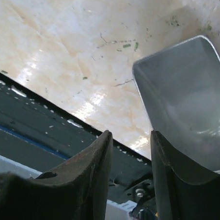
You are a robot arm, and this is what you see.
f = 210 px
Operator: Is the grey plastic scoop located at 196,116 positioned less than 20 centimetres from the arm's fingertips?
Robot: yes
